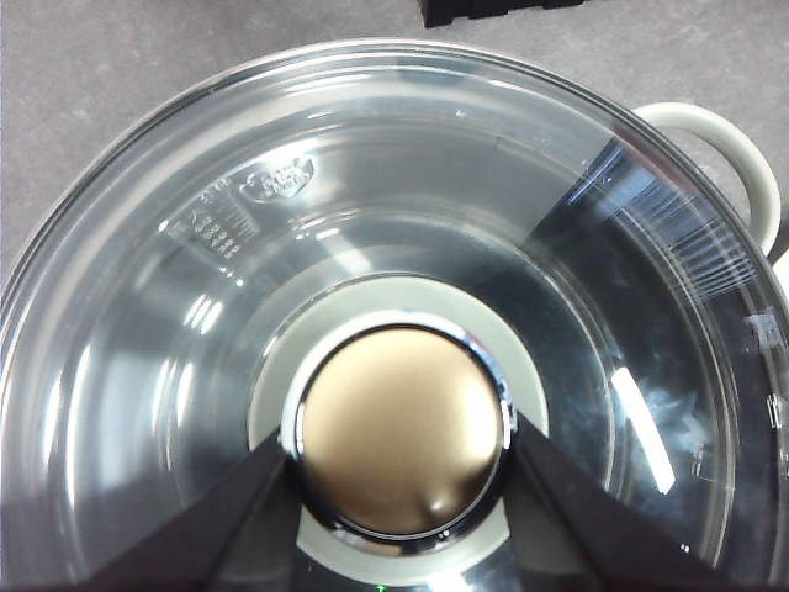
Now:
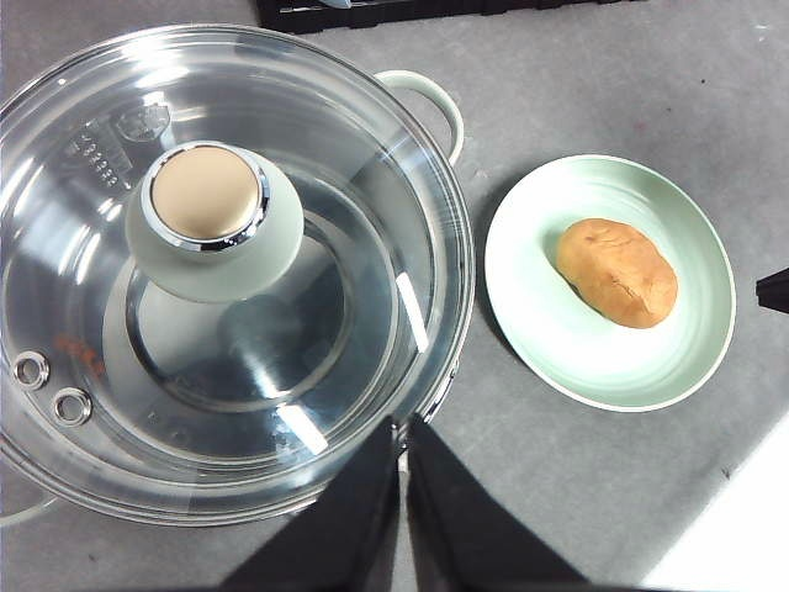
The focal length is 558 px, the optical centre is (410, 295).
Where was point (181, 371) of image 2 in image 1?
hidden
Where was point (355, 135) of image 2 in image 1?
[595, 208]
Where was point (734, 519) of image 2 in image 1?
out of view
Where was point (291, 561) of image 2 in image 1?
on the gripper
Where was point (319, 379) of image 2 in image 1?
hidden
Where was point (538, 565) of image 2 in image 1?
on the gripper
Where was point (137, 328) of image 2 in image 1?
hidden
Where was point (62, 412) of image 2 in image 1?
out of view
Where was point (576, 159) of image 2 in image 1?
out of view
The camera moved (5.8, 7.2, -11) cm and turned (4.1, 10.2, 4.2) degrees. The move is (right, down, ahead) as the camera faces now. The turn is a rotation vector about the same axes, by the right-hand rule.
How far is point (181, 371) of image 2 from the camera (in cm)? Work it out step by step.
In image 1: hidden, so can't triangulate
Depth ≈ 33.9 cm
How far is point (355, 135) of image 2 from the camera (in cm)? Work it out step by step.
In image 1: (595, 208)
Lens distortion: small
Corrected for the turn = (595, 208) rotated by (-4.1, -10.2, -4.2) degrees = (484, 242)
Parallax in x = 484 - 355 = 129 px
Pixels from centre = 484 - 410 = 74 px
Depth = (focal length × move right - pixels from centre × move ahead) / parallax = (558 × 5.8 - 74 × (-11)) / 129 = (3236.4 - (-814)) / 129 = 4050.4 / 129 = 31.4 cm
